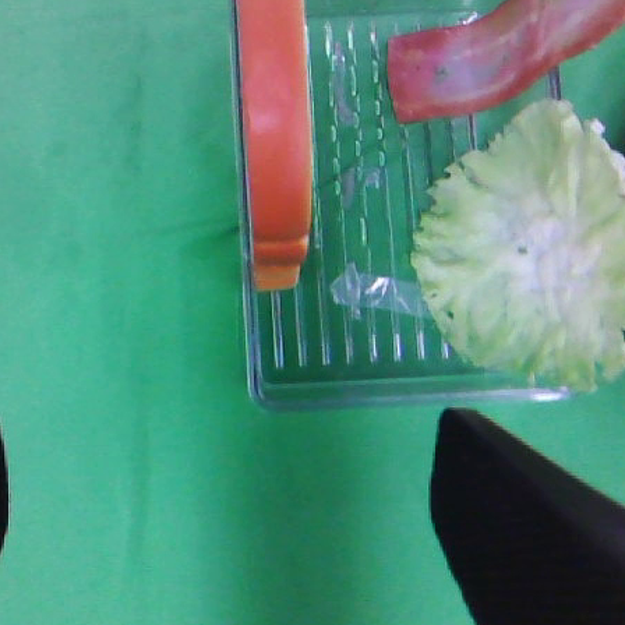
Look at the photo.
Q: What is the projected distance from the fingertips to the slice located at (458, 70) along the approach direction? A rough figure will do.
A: The axial distance from the jaws to the slice located at (458, 70) is 24 centimetres.
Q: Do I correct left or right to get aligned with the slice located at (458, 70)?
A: Aligning the TCP with the slice located at (458, 70) requires a shift to the right.
